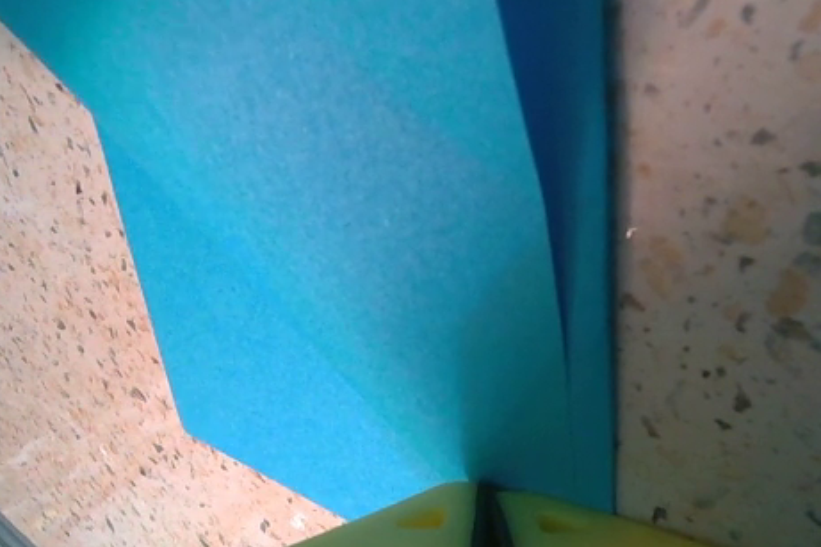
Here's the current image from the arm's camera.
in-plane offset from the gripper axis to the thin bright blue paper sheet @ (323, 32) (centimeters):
left by 2, up by 6
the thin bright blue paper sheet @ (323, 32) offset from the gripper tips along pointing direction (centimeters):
1
